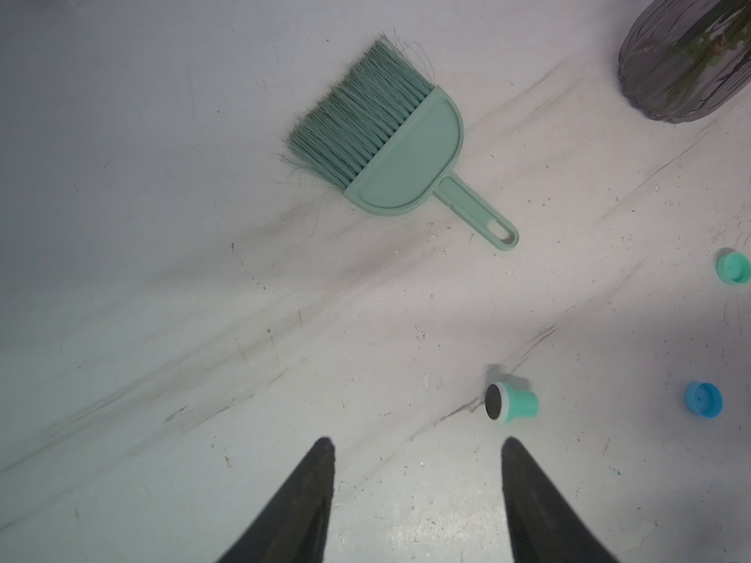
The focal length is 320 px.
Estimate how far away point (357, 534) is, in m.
0.225
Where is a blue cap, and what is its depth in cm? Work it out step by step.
Location: (703, 393)
Endpoints: (685, 396), (722, 403)
Span in the image = √((722 − 685)² + (403 − 396)²) = 38 px
Real span ≈ 3.2 cm
Distance = focal length × real span ÷ span in the image = 320 × 3.2 ÷ 38 = 26.9 cm
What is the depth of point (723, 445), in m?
0.259
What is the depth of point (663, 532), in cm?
24.5
